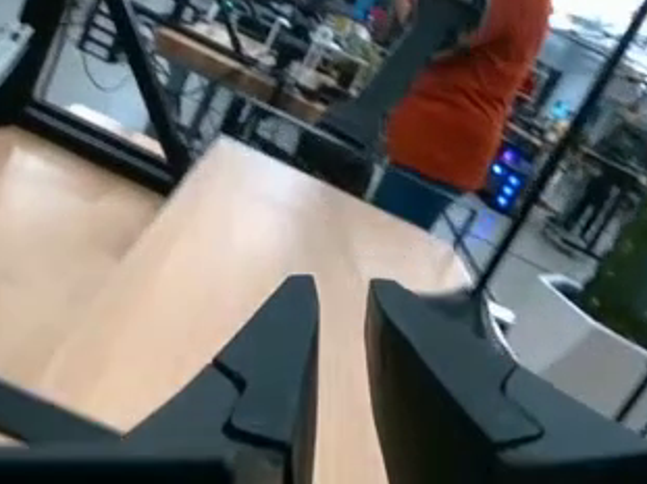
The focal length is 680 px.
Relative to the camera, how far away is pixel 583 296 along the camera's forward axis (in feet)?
1.967

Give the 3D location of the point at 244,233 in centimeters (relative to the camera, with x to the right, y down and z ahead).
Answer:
(-3.9, -0.5, 33.3)

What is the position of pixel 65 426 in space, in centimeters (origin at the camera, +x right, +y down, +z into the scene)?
(-4.4, 3.1, 11.4)

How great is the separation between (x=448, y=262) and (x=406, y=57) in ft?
1.204

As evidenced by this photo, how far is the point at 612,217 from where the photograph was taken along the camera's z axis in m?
5.232

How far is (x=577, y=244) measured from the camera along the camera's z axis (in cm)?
540.4

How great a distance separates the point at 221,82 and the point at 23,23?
1243 mm

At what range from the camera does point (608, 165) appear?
16.995ft

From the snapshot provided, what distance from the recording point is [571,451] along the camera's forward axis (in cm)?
6.0

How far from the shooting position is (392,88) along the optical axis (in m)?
0.753

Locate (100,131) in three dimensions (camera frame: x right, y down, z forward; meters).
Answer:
(-0.264, -0.131, 0.778)

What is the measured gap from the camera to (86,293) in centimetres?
49.4

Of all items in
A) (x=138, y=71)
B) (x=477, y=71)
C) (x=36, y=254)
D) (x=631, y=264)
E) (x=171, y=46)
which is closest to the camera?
(x=36, y=254)

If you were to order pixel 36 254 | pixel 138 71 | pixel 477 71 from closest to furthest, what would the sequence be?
pixel 36 254 < pixel 138 71 < pixel 477 71

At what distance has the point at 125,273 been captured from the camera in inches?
9.56

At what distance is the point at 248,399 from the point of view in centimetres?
6.8

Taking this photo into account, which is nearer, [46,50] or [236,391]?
[236,391]

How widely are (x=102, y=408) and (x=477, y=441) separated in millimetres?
132

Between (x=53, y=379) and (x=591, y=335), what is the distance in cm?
45.4

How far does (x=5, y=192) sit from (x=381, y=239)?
34.5 cm

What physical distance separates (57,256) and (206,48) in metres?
1.573

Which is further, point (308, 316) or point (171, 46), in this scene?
point (171, 46)

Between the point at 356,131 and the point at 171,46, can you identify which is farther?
the point at 171,46
